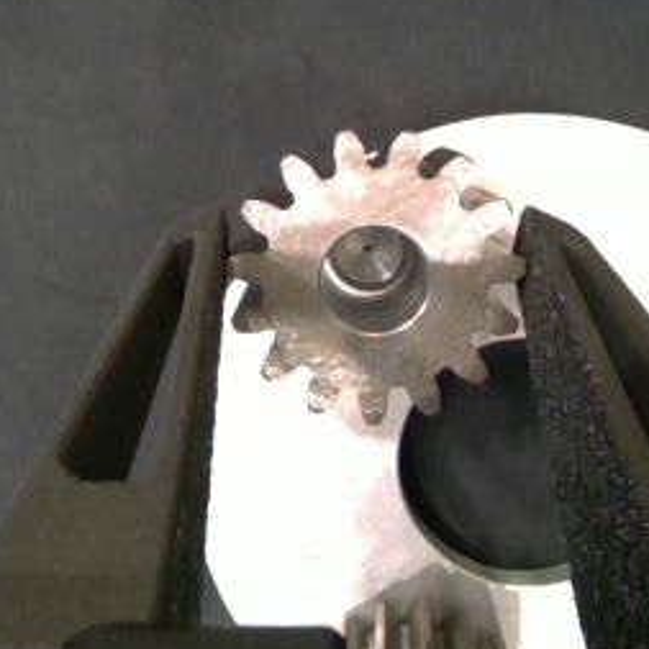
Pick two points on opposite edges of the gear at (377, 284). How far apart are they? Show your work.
Actual size: about 3.8 cm
Endpoints: (372, 422), (382, 163)
Size in pixels = sqrt((382 - 372)^2 + (422 - 163)^2) = 259 px
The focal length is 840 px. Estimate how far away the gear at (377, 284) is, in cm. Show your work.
Distance from the camera = focal length * actual size / size in pixels = 840 * 3.8 / 259 = 12.3 cm
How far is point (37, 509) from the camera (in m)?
0.073
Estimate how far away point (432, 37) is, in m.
0.168
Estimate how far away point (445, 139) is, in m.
0.156
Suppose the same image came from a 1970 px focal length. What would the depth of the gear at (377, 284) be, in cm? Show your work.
Distance from the camera = focal length * actual size / size in pixels = 1970 * 3.8 / 259 = 28.9 cm
